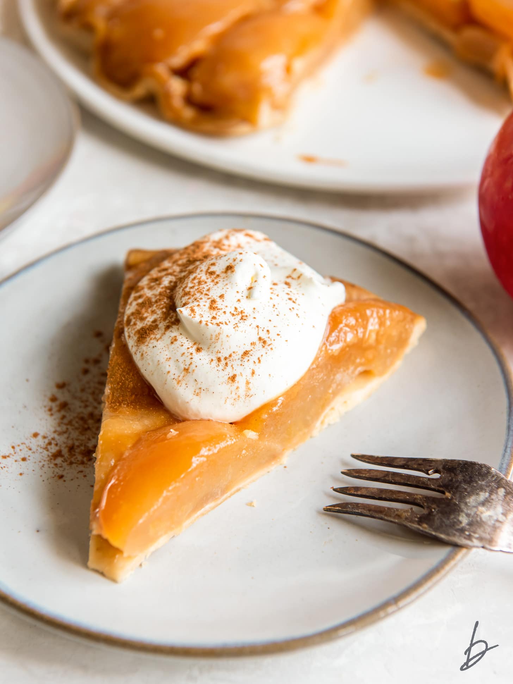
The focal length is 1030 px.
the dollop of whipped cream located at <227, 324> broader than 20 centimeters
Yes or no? No
